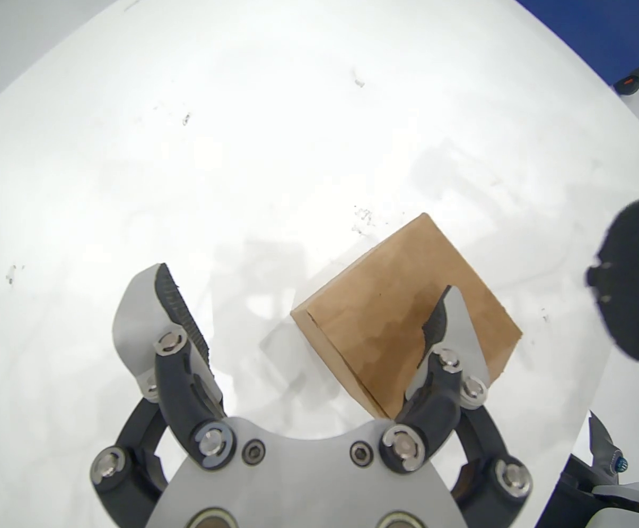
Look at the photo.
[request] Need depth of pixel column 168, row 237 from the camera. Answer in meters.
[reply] Around 0.180 m.
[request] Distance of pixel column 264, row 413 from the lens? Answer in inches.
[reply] Around 6.6 in.
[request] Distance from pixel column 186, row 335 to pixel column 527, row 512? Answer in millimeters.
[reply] Just about 315 mm.
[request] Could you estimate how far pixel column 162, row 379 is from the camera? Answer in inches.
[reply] Somewhere near 2.5 in.
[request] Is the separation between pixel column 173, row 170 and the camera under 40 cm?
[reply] yes
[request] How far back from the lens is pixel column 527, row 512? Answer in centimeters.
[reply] Its depth is about 19.1 cm.
